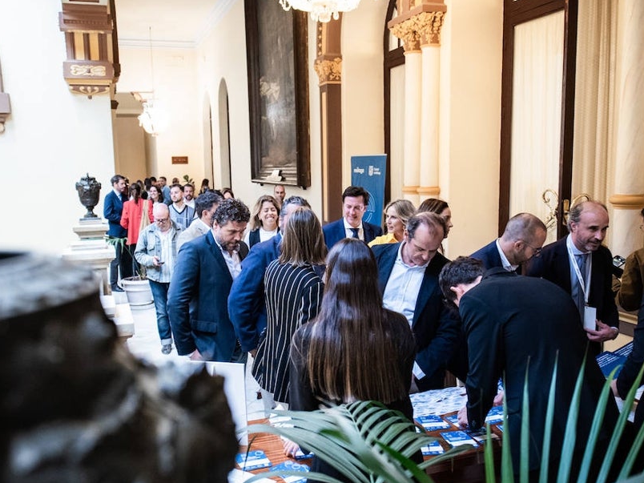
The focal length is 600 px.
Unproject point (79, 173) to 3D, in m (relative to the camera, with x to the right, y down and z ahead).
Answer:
(-3.68, -1.03, 9.18)

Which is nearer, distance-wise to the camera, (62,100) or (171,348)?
(171,348)

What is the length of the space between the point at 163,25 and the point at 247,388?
16.4 metres

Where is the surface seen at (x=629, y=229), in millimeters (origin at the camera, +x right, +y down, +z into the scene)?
(2211, -85, 4366)

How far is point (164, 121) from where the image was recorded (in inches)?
671

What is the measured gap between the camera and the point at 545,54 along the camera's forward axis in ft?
20.3

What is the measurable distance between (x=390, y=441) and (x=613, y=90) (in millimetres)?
4719

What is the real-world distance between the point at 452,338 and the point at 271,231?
239 cm

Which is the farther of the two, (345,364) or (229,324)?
(229,324)

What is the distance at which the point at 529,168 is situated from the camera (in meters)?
6.46

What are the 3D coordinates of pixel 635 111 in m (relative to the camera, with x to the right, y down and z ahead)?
(2.22, -0.92, 4.31)

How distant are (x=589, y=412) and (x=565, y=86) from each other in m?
3.10

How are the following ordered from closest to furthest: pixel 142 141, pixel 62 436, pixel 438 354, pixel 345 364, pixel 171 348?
pixel 62 436
pixel 345 364
pixel 438 354
pixel 171 348
pixel 142 141

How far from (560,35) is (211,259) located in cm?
421

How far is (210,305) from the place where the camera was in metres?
4.02

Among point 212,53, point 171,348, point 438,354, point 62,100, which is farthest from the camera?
point 212,53

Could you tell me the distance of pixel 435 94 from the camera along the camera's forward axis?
6750 millimetres

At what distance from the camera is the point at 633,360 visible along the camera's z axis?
8.72 feet

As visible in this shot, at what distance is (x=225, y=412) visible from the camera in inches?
20.6

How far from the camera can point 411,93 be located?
7.08 m

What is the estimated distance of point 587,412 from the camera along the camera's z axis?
226cm

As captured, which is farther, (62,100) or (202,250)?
(62,100)

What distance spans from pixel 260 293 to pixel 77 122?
21.4 ft
